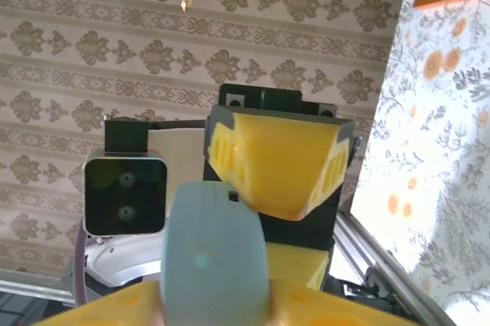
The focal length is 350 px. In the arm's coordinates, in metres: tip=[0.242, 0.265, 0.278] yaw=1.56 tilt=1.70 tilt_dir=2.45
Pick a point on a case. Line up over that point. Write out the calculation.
Case: pixel (212, 263)
Going straight down, the gripper lands: right of the picture
Error right in the picture ≈ 0.008 m (as if seen from straight overhead; perspective puts the point's pixel left of the landing spot)
Error up in the picture ≈ -0.011 m
Picture right, in the arm's axes = (cos(yaw), sin(yaw)) = (cos(1.56), sin(1.56)) = (0.011, 1.000)
Picture up, in the arm's axes = (-sin(yaw), cos(yaw)) = (-1.000, 0.011)
Move = error right * picture right + error up * picture up = 0.008 * (0.011, 1.000) + (-0.011) * (-1.000, 0.011) = (0.011, 0.008) m
Target = tip + move = (0.242, 0.265) + (0.011, 0.008) = (0.253, 0.273) m
Length of the move = sqrt(0.011^2 + 0.008^2) = 0.014 m
Lined up to begin with (within 0.02 m)? 0.014 < 0.02, so yes
